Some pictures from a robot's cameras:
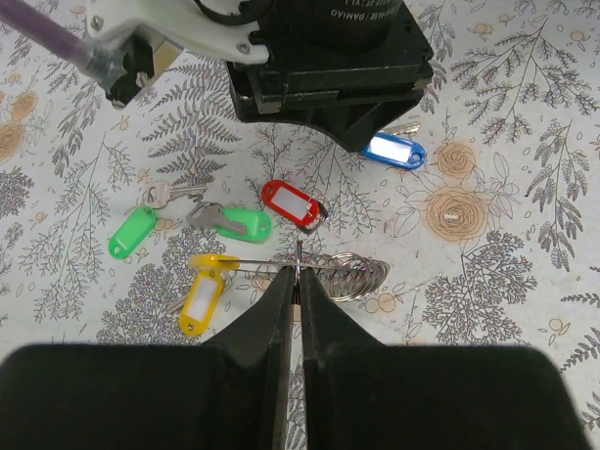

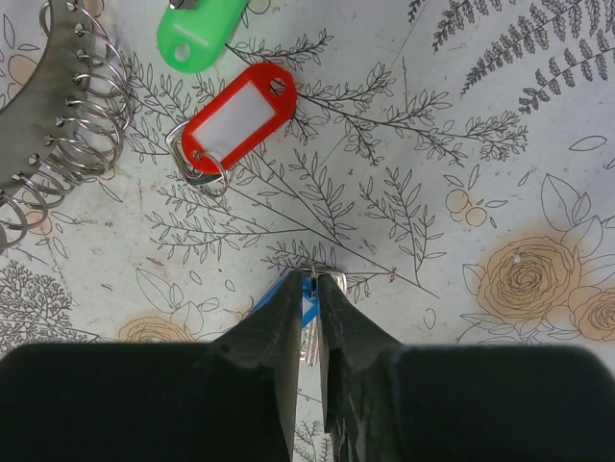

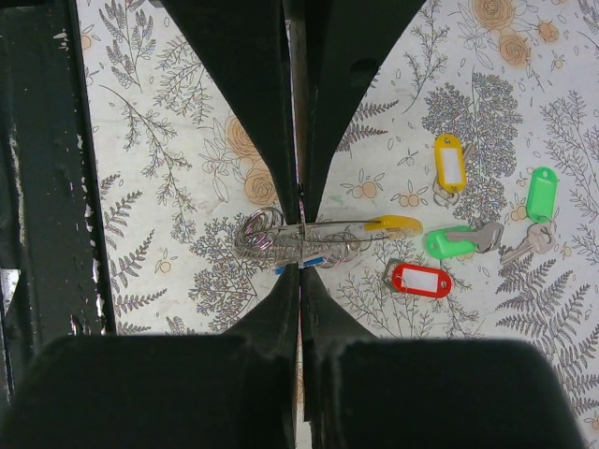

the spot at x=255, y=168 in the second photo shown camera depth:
145 mm
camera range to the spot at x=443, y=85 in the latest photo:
299 mm
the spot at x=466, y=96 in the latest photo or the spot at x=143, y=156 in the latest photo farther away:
the spot at x=466, y=96 in the latest photo
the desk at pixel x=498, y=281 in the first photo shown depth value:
241 mm
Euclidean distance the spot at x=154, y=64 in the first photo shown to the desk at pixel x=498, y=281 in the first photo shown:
230 mm
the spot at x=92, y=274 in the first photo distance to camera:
301 mm
